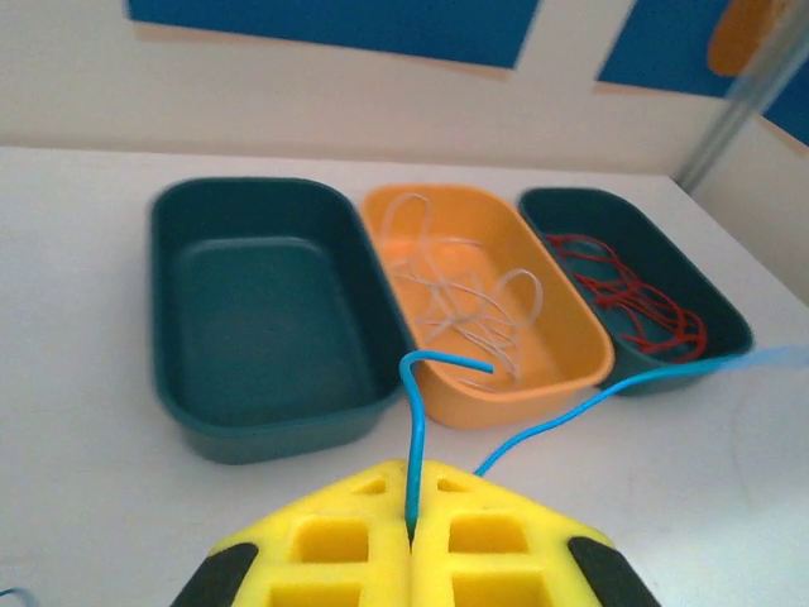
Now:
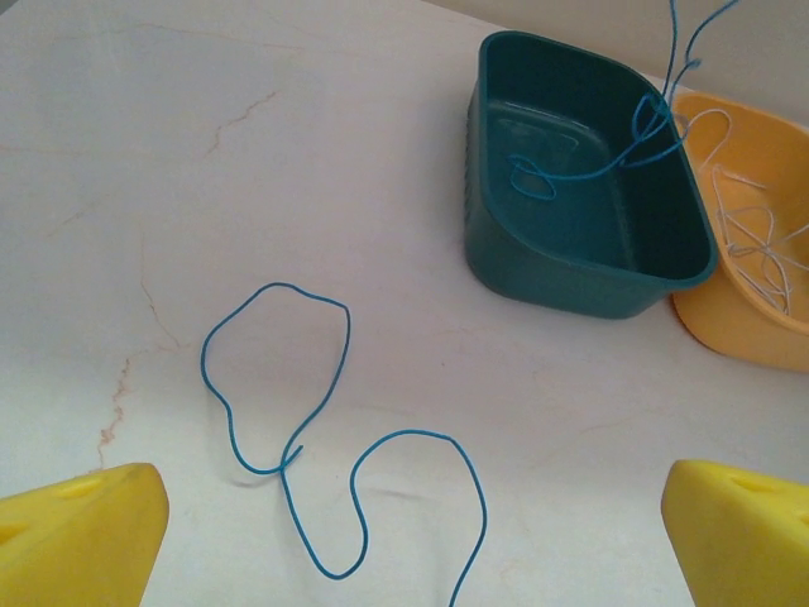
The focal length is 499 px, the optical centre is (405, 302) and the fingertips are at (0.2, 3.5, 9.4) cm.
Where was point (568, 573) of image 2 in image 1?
out of view
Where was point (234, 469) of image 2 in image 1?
out of view
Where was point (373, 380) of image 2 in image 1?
out of view
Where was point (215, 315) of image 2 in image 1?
out of view
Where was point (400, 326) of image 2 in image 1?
[115, 559]
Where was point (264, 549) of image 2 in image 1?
out of view
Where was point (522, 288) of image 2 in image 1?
[251, 455]
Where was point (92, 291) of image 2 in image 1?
out of view
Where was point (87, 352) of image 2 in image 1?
out of view
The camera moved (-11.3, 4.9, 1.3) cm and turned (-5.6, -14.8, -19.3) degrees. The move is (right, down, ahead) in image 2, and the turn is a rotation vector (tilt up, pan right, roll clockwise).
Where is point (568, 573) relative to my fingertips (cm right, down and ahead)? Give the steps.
In image 1: out of view, so can't triangulate
Depth by eye ≈ 25.4 cm
Right of the camera ≈ 8.4 cm
Down from the camera ≈ 14.0 cm
Offset = (right, down, depth) − fingertips = (8.4, 14.0, 25.4) − (0.2, 3.5, 9.4) = (8.2, 10.5, 16.0) cm
If I closed now, would that point be between the fingertips? no
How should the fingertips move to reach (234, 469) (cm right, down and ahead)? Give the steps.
In image 1: out of view, so can't triangulate
Depth by eye ≈ 24.2 cm
Right of the camera = (x − centre x) × depth ÷ focal length = (234 − 405) × 24.2 ÷ 499 = -8.3 cm
Down from the camera = (y − centre y) × depth ÷ focal length = (469 − 302) × 24.2 ÷ 499 = 8.1 cm
Offset = (right, down, depth) − fingertips = (-8.3, 8.1, 24.2) − (0.2, 3.5, 9.4) = (-8.5, 4.6, 14.8) cm
If I closed now, would that point be between the fingertips? no
